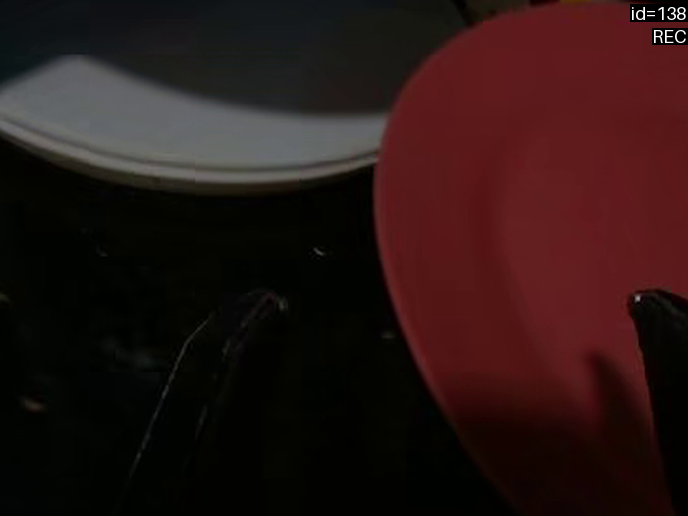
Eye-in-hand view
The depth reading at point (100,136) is 9.1 inches.
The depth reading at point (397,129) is 6.7 inches.
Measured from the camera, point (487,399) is 5.1 inches away.
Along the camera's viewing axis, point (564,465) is 4.8 inches out.
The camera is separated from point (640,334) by 4.0 inches.
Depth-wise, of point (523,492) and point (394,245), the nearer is point (523,492).
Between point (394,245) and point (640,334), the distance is 2.3 inches.
